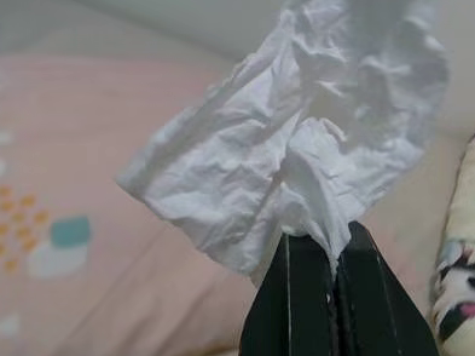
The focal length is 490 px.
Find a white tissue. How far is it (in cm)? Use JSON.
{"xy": [289, 147], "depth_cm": 11.3}
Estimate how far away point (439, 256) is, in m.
0.529
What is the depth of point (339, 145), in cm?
11.4
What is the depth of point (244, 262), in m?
0.109
